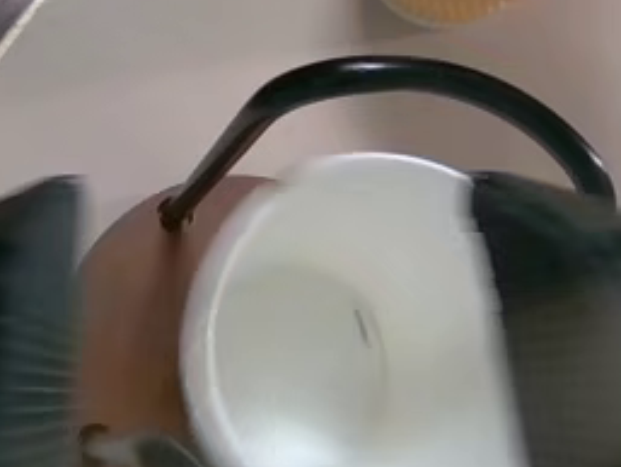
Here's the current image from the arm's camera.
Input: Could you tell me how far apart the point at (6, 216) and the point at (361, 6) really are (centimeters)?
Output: Close to 22.6cm.
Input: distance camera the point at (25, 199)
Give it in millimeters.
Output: That's 90mm.
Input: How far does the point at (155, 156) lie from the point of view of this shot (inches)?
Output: Roughly 10.6in.
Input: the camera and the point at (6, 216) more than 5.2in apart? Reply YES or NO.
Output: NO
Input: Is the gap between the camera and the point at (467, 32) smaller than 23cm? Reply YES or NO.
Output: NO
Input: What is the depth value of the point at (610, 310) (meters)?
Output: 0.080m or so.
